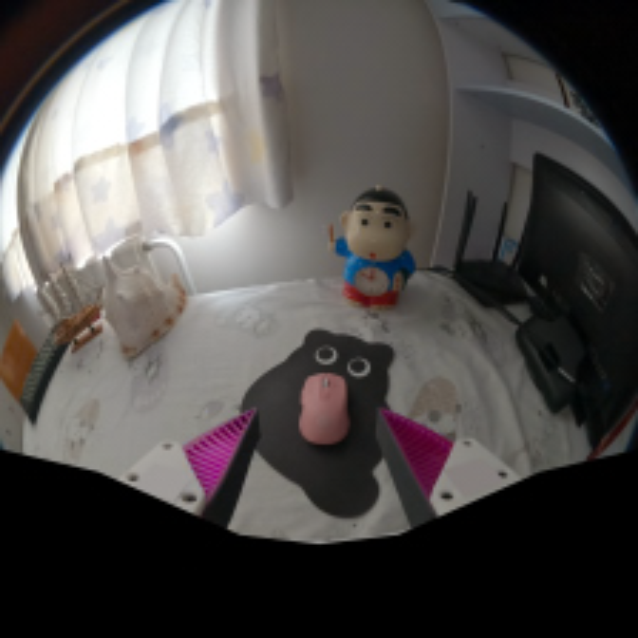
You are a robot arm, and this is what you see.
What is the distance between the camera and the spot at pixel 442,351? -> ~40.1 centimeters.
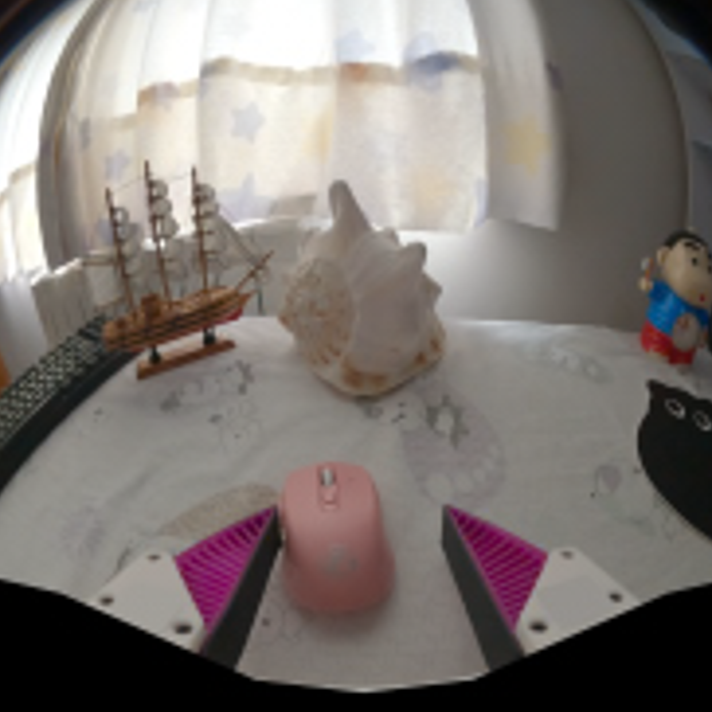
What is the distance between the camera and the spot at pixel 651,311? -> ~39.7 centimeters.
